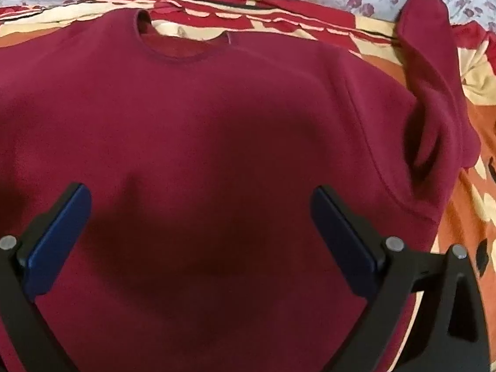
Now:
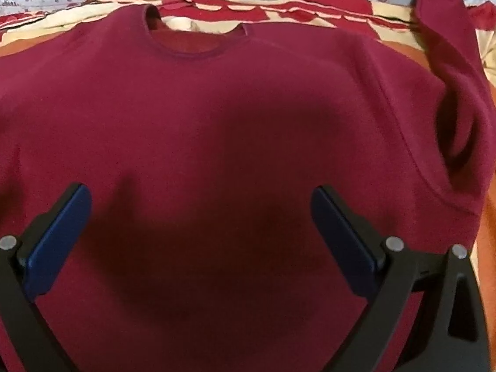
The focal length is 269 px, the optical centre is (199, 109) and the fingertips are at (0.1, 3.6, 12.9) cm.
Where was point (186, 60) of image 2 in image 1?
[174, 64]
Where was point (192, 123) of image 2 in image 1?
[181, 126]
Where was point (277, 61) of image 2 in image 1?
[254, 69]
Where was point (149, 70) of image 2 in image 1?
[138, 71]
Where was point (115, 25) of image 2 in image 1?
[108, 25]
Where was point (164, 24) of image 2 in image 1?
[154, 28]
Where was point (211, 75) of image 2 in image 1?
[193, 78]
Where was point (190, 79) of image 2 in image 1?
[174, 81]
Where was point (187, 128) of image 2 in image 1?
[178, 131]
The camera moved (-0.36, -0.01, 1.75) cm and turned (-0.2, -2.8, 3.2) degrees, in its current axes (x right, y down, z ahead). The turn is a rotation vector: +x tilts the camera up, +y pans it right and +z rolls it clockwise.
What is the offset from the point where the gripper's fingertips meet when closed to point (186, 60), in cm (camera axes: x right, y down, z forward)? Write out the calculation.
Same point in image 1: (174, 64)
Lens distortion: small
With the camera's turn undone = (174, 64) rotated by (0.2, 2.8, -3.2) degrees = (185, 64)
Parallax in y = 64 - 60 = 4 px, too small to triangulate
Depth ≈ 16.9 cm
Right of the camera = (x - centre x) * depth / focal length = (186 - 199) * 16.9 / 269 = -0.8 cm
Down from the camera = (y - centre y) * depth / focal length = (60 - 109) * 16.9 / 269 = -3.1 cm
Offset = (right, down, depth) - fingertips = (-0.8, -3.1, 16.9) - (0.1, 3.6, 12.9) = (-0.9, -6.7, 4.0) cm
Between the fingers? no
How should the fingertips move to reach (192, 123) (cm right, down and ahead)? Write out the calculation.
Same point in image 1: (181, 126)
Lens distortion: small
With the camera's turn undone = (181, 126) rotated by (0.2, 2.8, -3.2) degrees = (195, 126)
Parallax in x = 195 - 192 = 3 px, too small to triangulate
Depth ≈ 14.6 cm
Right of the camera = (x - centre x) * depth / focal length = (192 - 199) * 14.6 / 269 = -0.4 cm
Down from the camera = (y - centre y) * depth / focal length = (123 - 109) * 14.6 / 269 = 0.8 cm
Offset = (right, down, depth) - fingertips = (-0.4, 0.8, 14.6) - (0.1, 3.6, 12.9) = (-0.5, -2.8, 1.7) cm
Between the fingers? no
